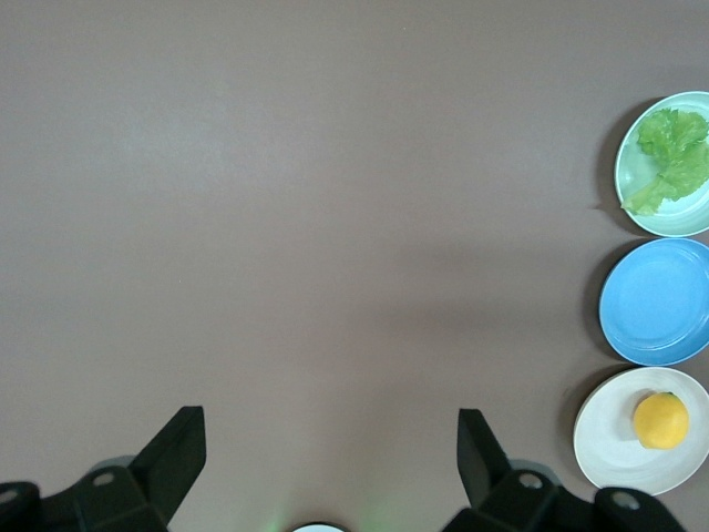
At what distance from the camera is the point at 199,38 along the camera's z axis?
566 mm

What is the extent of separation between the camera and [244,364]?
0.652 meters

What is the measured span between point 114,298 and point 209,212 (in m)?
0.193

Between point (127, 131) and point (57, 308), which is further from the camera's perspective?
point (57, 308)

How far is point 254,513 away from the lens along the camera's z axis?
70.1 cm

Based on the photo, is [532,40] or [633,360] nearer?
[532,40]

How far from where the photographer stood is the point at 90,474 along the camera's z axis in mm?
105

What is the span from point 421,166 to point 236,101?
270 mm

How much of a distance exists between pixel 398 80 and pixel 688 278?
52.8 centimetres

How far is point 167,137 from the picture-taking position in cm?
58.8

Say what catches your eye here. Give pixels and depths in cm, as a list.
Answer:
- lettuce [674,155]: 60.3 cm
- beige-pink plate [609,443]: 69.5 cm
- lemon [660,421]: 64.3 cm
- mint plate [666,220]: 62.5 cm

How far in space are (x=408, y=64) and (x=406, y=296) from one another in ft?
1.063

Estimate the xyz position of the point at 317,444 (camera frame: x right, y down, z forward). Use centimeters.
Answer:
(-6.5, 27.7, 68.2)

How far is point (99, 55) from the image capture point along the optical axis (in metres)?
0.565

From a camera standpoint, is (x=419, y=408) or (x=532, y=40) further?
(x=419, y=408)

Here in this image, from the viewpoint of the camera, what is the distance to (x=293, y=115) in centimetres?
58.9

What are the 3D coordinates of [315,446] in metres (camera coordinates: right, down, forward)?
(-0.068, 0.279, 0.682)

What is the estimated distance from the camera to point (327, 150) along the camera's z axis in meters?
0.599
